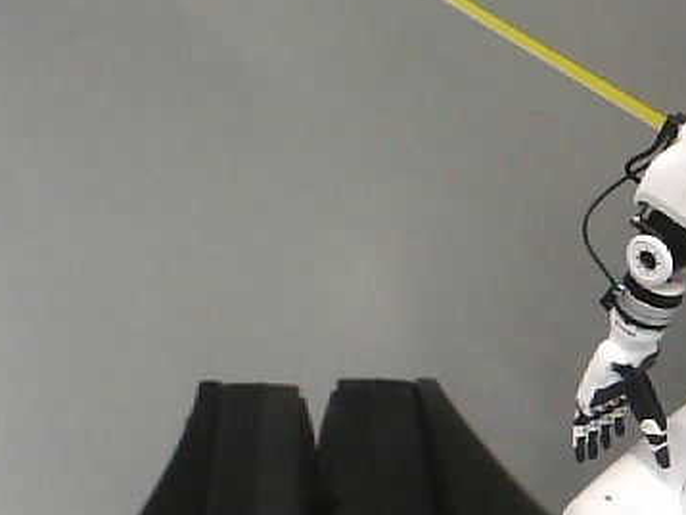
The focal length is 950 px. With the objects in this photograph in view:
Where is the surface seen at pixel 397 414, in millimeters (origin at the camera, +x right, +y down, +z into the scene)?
(6, 18, 113)

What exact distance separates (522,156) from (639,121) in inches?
12.86

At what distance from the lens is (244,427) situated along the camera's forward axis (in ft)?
0.356

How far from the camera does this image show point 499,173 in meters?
1.966

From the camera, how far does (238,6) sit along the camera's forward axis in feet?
8.101

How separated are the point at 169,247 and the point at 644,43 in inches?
56.27

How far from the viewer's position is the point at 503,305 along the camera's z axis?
65.31 inches

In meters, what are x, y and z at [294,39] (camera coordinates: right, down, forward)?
(-0.123, -0.552, 2.353)

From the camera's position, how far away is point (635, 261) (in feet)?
3.110

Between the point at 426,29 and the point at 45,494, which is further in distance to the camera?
the point at 426,29

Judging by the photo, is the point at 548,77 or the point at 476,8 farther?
the point at 476,8

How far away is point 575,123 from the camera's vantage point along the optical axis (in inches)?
83.96

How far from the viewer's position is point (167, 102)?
208.1cm

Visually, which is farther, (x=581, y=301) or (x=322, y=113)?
(x=322, y=113)

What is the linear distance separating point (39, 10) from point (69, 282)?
3.469 ft

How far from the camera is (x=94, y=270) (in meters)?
1.651

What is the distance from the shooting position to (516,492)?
0.328 ft

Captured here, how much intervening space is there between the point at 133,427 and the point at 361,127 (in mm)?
919

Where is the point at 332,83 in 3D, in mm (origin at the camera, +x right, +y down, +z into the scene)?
(-25, -410, 2196)

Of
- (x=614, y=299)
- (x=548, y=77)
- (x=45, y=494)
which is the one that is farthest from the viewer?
(x=548, y=77)

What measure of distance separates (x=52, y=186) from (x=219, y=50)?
64.1 cm

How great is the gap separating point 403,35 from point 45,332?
4.221 ft

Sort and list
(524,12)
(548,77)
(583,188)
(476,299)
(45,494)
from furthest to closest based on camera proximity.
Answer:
(524,12) > (548,77) > (583,188) > (476,299) > (45,494)
